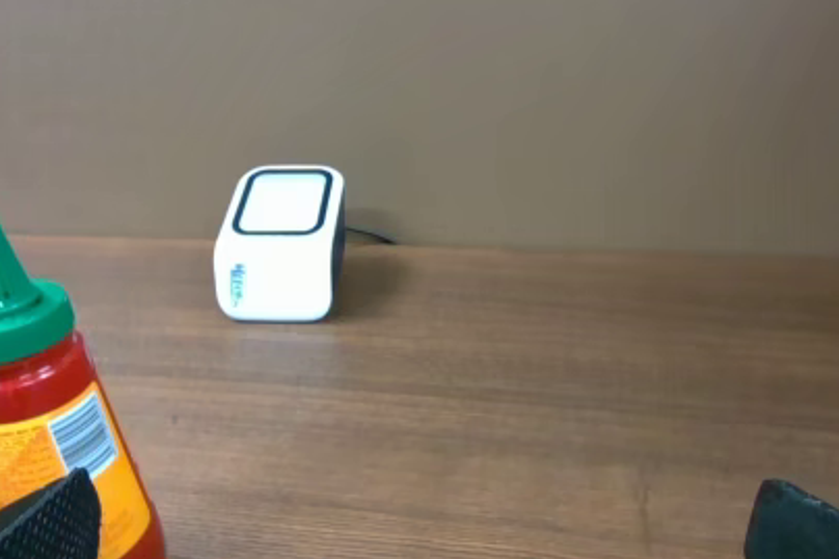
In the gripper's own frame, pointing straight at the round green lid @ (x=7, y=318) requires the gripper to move down.
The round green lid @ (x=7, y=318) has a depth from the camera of 22.0 centimetres.
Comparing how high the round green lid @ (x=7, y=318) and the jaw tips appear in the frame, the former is higher.
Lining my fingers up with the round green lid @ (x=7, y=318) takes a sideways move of 13.8 centimetres to the left.
